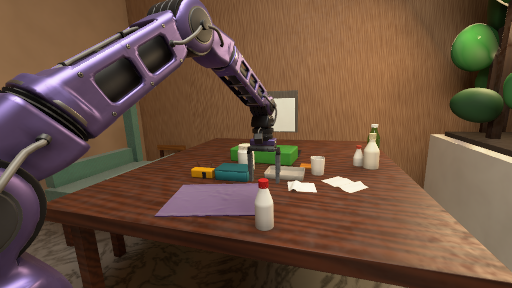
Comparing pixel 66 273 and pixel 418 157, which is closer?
pixel 66 273

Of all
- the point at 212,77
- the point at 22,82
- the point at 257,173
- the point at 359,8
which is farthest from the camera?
the point at 212,77

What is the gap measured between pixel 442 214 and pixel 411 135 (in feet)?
6.708

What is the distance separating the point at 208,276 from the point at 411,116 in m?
2.522

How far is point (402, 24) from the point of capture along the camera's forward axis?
228.3 cm

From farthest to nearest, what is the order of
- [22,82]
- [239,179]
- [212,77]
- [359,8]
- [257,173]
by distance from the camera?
[212,77] → [359,8] → [257,173] → [239,179] → [22,82]

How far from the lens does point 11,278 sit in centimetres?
19.1

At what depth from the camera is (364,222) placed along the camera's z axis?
0.725m

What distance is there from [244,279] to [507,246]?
1.524 meters

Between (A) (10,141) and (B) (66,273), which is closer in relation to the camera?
(A) (10,141)

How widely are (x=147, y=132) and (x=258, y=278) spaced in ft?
9.412

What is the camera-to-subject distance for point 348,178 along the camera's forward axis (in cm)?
111.8

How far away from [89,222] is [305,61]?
2504 millimetres

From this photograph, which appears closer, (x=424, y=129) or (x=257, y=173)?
(x=257, y=173)

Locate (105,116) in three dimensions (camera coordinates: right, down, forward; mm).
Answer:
(-177, -32, 260)

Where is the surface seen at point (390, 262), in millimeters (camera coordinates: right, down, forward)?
(333, 293, 549)

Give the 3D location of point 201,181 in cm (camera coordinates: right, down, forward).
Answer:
(-28.1, 19.4, 114.4)

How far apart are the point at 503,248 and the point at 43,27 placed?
408.8 centimetres

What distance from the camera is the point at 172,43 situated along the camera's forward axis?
331mm

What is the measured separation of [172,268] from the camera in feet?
5.203

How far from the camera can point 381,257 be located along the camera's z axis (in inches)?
22.31

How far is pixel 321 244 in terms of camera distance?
2.048 feet

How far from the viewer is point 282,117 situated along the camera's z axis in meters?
1.615
